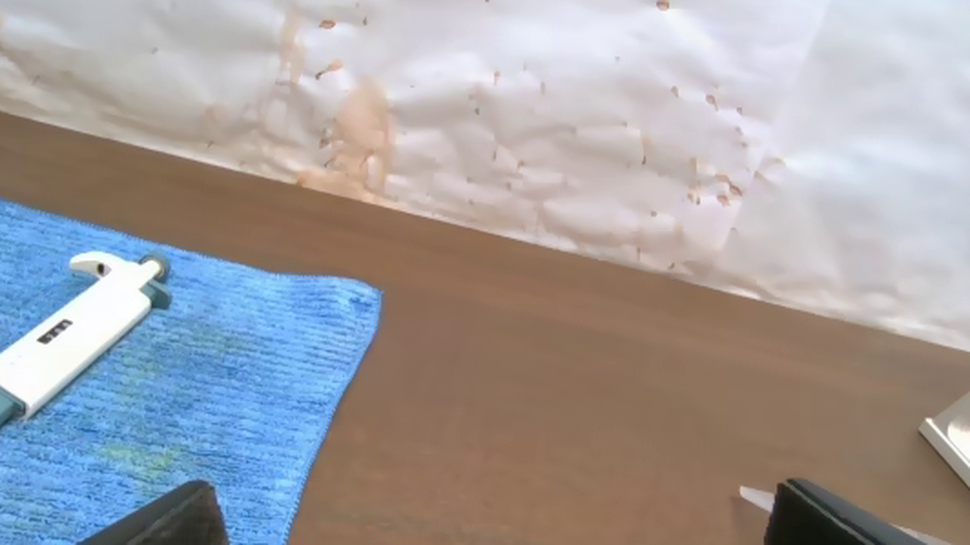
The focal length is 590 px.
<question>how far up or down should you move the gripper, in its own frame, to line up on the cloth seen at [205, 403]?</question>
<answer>Down by 4.7 in</answer>
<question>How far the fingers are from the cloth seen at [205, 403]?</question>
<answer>Approx. 10.6 in</answer>
